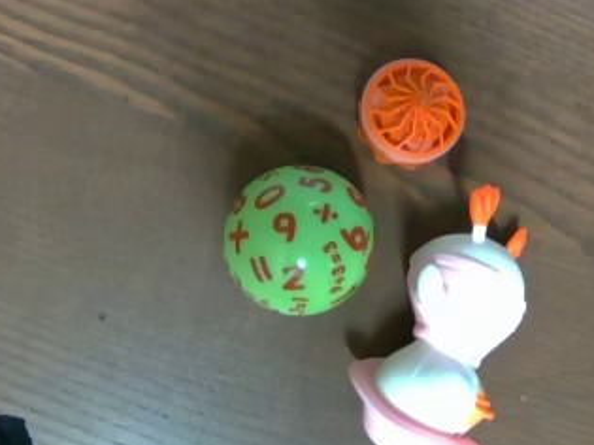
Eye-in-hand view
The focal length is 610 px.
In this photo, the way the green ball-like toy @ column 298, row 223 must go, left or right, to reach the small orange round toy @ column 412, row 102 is right.
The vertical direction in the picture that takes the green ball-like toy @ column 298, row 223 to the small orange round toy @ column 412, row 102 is up.
